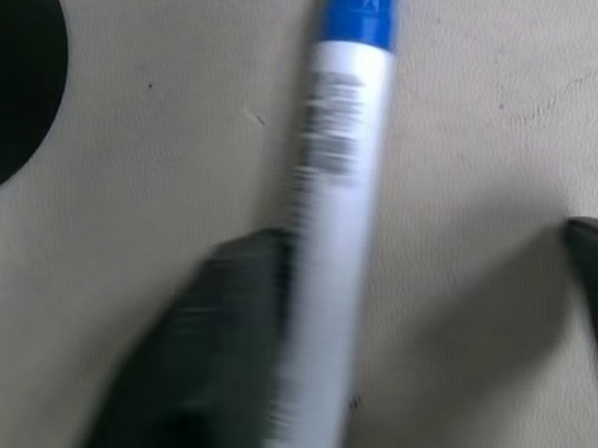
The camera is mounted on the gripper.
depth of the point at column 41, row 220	5 inches.
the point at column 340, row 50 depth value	4 inches.
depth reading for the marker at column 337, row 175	4 inches.
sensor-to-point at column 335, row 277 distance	4 inches.
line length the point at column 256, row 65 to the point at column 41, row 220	2 inches.
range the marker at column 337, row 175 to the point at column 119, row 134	2 inches.
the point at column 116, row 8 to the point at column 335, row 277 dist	3 inches.
